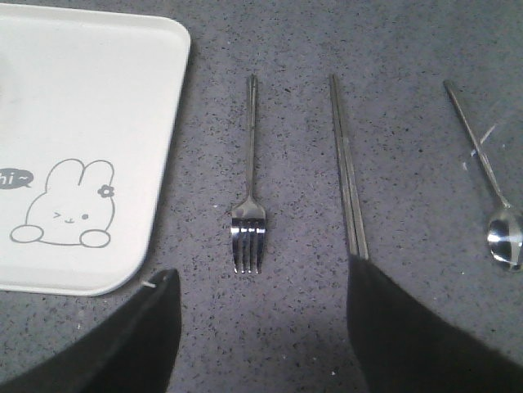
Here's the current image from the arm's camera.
How much more must the gripper move forward for its fingers to be level with the metal utensil handle @ [449, 85] (inches)? Round it. Tell me briefly. Answer: The metal utensil handle @ [449, 85]: 11 inches.
How much more must the gripper move forward for its fingers to be level with the spoon (inches)? Round it. Tell me briefly. Answer: The spoon: 7 inches.
How much more must the gripper move forward for its fingers to be level with the fork @ [248, 228] (inches)? Round it. Tell me briefly. Answer: The fork @ [248, 228]: 6 inches.
How should I move — left/right, up/down — so the gripper aims at the metal utensil handle @ [449, 85] (inches)? Round it. Tell me briefly. Answer: That's 7 inches to the right and 1 inch up.
How far should you strafe to line up with the spoon (inches)? Round it. Tell me briefly. Answer: That's 7 inches to the right.
Horizontally speaking, is the fork @ [248, 228] right of the tool tip? Answer: no
